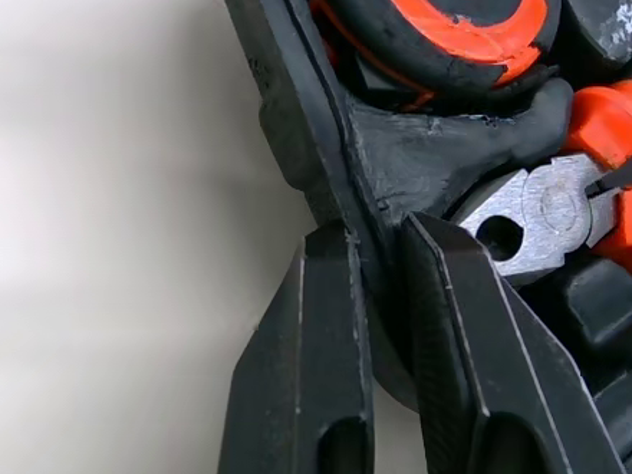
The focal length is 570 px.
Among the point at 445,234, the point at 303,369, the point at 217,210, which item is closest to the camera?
the point at 303,369

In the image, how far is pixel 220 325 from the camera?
10.3cm

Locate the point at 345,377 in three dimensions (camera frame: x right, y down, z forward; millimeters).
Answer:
(3, 15, 61)

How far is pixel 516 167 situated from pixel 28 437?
3.87 inches

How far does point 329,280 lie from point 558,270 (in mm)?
59

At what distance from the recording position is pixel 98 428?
9.7 centimetres

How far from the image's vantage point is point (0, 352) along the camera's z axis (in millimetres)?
97

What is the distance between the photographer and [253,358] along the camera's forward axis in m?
0.067

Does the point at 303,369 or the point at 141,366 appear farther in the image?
the point at 141,366

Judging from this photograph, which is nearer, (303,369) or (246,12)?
(303,369)

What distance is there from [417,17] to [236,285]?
0.057m

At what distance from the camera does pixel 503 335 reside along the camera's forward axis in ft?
0.212

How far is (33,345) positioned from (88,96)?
0.157ft

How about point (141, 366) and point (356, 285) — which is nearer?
point (356, 285)

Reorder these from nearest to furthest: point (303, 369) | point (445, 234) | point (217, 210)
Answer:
1. point (303, 369)
2. point (445, 234)
3. point (217, 210)

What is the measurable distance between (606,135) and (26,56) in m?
0.119

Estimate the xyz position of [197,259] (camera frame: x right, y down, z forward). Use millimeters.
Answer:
(-22, 4, 105)

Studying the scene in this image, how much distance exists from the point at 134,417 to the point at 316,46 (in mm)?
69

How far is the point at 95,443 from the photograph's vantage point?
0.314ft

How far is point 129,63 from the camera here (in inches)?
4.50

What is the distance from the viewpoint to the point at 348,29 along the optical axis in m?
0.093

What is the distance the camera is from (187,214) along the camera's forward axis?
107 millimetres

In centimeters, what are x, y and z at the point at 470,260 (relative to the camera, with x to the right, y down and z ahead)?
(2.1, 0.3, 7.5)
